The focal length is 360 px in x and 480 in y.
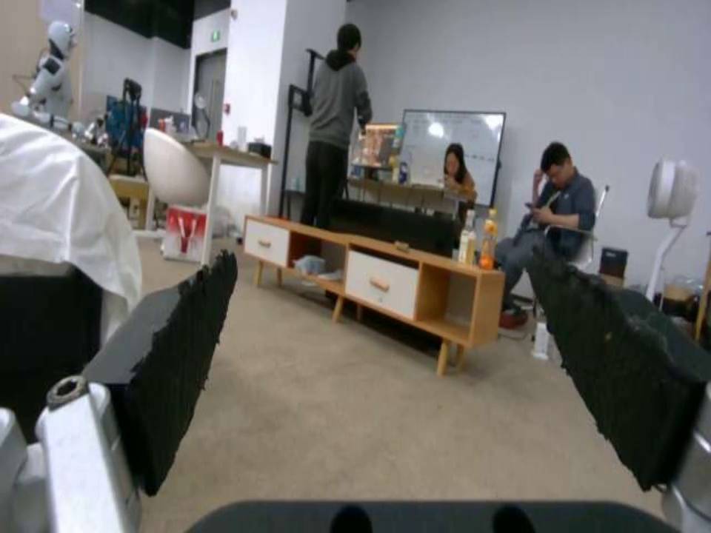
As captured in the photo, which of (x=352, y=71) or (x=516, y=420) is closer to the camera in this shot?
(x=516, y=420)

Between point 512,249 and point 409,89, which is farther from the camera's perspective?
point 409,89

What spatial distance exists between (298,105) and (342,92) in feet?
5.349

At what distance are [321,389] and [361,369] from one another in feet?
0.906

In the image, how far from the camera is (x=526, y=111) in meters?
4.191

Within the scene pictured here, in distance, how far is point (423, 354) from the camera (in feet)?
6.195

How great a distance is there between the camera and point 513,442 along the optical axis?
1259 millimetres

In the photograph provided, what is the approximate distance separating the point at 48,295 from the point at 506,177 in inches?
176.80

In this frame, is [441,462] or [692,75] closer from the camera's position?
[441,462]

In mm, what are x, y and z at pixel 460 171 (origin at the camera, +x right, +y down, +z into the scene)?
(1067, -685, 3493)

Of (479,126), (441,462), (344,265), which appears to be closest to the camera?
(441,462)

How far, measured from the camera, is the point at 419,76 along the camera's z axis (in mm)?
5042

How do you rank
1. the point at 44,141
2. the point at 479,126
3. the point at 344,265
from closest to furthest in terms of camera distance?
the point at 44,141, the point at 344,265, the point at 479,126

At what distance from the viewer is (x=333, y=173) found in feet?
9.288

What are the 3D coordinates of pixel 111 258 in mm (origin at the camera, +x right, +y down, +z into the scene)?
(-493, -8, 732)

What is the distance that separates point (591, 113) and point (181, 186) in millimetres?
4128

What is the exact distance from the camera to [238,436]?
1.001 meters

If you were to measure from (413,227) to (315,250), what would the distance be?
0.673 metres

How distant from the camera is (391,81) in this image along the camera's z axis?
5330 millimetres

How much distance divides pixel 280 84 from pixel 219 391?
344.4 cm

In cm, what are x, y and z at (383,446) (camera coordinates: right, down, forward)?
(9.7, 42.2, 109.3)

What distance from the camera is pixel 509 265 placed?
8.899 ft

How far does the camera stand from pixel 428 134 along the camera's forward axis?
4.842 m
